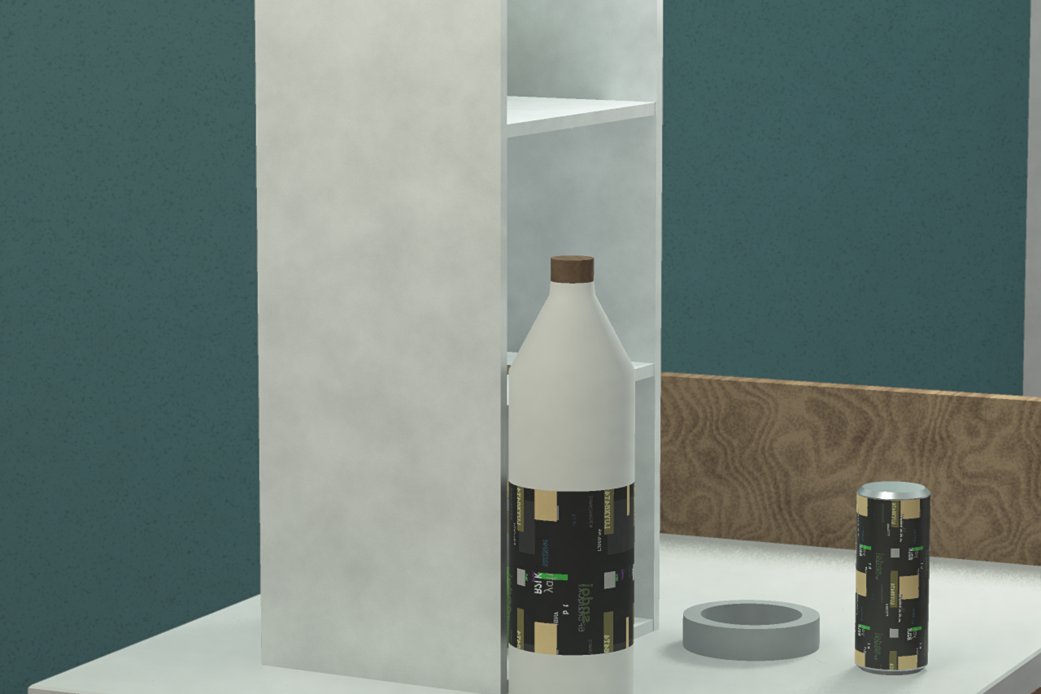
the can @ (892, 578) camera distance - 2.64 m
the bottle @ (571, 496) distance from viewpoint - 2.53 m
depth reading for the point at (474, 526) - 2.59 m
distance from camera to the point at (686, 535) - 3.17 m
